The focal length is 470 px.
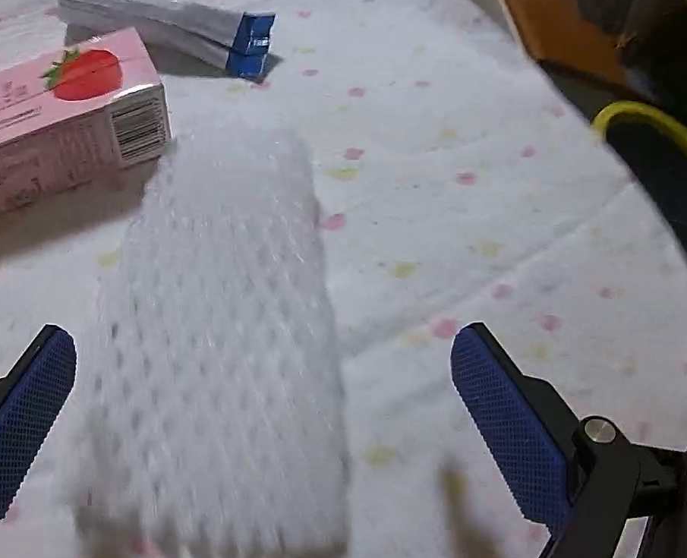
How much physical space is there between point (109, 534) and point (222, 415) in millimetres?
55

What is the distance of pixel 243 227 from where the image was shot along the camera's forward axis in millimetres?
176

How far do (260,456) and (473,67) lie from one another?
240 mm

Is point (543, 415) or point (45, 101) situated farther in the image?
point (45, 101)

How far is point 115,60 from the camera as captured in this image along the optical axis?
0.505 ft

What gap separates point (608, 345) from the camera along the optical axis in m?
0.184

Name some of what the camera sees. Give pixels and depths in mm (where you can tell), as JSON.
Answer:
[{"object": "white foam net sheet", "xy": [221, 350]}, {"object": "pink strawberry milk carton", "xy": [27, 137], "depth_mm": 134}, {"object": "silver-and-blue wrapper", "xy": [171, 27], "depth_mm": 196}, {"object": "floral-cloth table", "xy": [452, 130], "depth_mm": 225}]

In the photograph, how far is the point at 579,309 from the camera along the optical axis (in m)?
0.190

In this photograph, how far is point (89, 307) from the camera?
5.85 inches

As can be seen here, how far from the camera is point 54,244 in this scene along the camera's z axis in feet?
0.510

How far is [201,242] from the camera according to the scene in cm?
17.0

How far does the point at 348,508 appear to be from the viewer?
13.8 centimetres

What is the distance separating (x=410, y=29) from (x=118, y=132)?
7.68 inches

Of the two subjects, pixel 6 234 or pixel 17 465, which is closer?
pixel 17 465

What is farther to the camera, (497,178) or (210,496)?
(497,178)

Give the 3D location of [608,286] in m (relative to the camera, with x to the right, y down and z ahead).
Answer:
(0.128, 0.009, 0.199)

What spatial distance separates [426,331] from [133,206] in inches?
4.84

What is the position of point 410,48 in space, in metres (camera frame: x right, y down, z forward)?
(0.044, -0.134, 0.253)
